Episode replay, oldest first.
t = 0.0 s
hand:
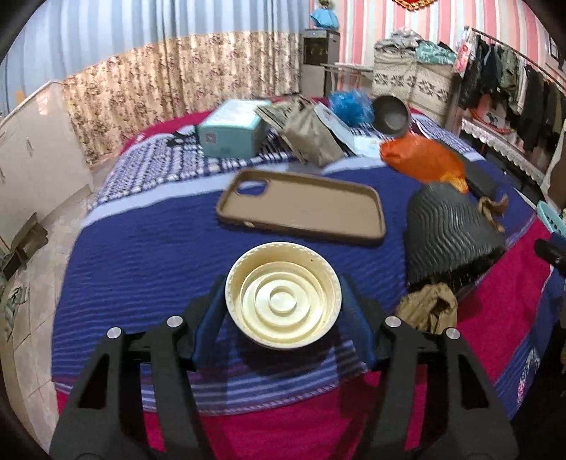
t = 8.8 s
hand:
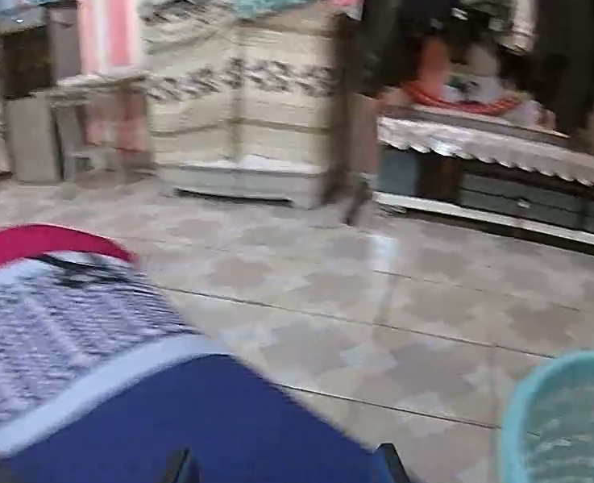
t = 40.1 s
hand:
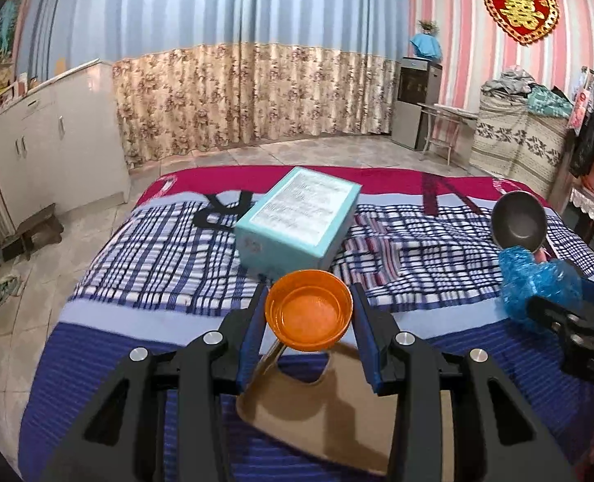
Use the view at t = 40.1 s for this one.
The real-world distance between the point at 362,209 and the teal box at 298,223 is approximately 113 millimetres.
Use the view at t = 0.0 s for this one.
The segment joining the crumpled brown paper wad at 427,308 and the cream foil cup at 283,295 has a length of 80 millimetres.
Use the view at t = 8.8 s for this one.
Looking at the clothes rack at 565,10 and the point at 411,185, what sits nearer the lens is the clothes rack at 565,10.
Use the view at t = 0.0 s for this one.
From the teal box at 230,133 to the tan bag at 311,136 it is 93 millimetres.
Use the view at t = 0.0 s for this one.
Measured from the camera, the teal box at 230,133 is 234 millimetres away.
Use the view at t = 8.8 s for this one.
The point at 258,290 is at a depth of 1412 millimetres.
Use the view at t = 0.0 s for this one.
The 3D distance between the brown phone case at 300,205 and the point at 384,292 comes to 106 millimetres.
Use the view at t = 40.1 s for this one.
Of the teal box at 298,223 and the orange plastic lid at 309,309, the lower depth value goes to the orange plastic lid.
